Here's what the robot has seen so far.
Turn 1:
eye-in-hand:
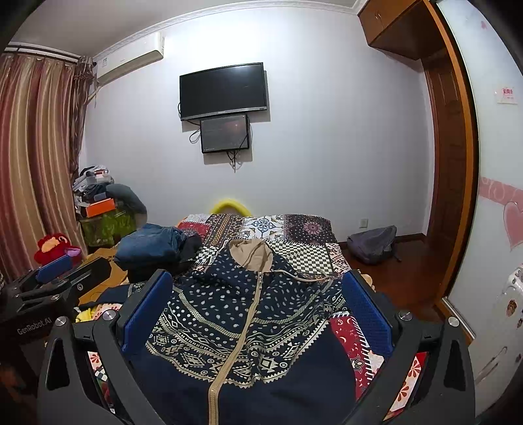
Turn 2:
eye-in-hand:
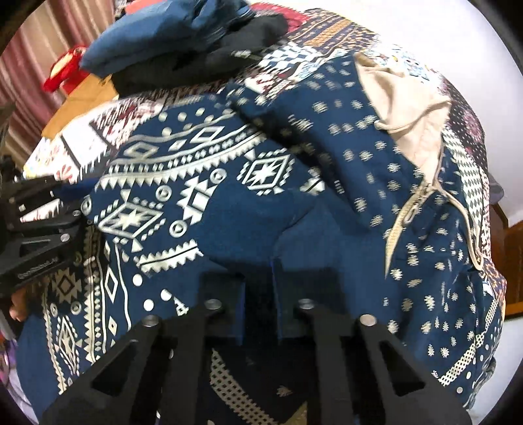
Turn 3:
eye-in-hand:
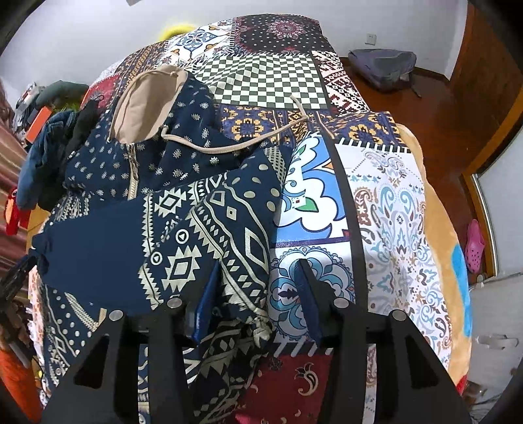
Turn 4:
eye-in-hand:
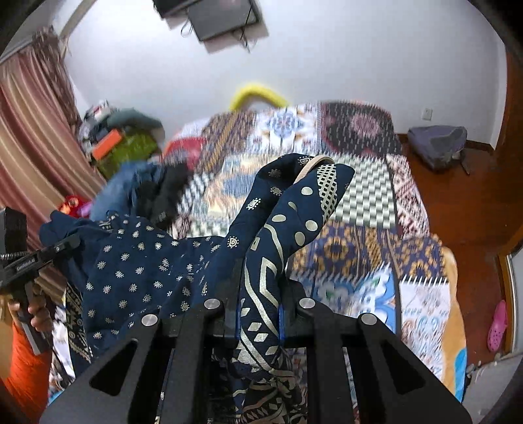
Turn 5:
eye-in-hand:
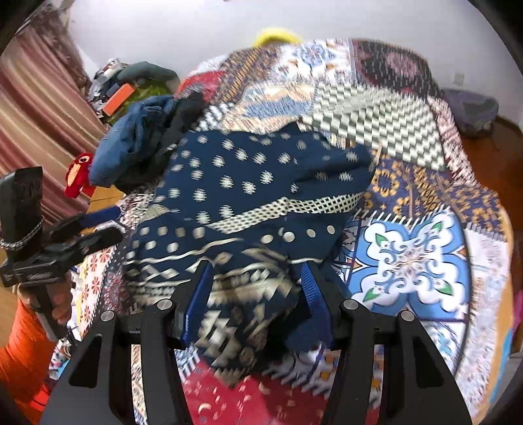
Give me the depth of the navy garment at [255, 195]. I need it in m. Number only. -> 0.17
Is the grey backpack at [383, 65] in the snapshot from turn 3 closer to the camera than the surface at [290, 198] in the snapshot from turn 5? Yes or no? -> No
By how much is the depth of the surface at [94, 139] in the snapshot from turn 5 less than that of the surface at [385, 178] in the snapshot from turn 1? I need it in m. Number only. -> 0.33
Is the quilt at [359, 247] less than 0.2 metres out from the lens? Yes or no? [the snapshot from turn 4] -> No
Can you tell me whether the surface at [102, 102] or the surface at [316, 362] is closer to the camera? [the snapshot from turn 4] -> surface at [316, 362]
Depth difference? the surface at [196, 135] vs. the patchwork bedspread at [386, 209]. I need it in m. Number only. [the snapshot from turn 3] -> 0.08
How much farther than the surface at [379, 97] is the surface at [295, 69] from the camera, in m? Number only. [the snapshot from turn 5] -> 0.08
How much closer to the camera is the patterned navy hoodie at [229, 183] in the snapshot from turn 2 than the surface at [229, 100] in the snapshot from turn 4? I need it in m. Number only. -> 1.11
